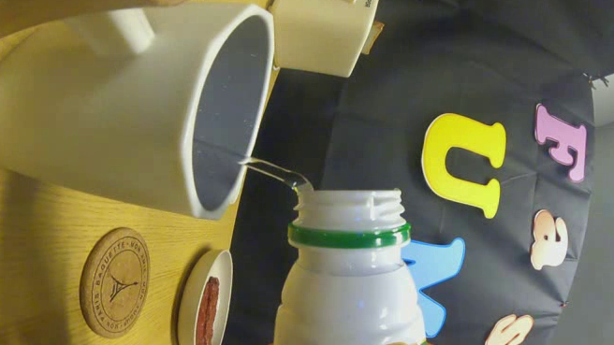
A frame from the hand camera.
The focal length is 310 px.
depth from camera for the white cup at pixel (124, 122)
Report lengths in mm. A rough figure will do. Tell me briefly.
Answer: About 64 millimeters.
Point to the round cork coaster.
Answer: (114, 282)
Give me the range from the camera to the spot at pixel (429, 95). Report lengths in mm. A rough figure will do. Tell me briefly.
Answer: Maybe 860 millimeters.
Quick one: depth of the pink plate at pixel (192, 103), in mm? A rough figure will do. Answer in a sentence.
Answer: I can't answer that: there isn't a pink plate in the photo.
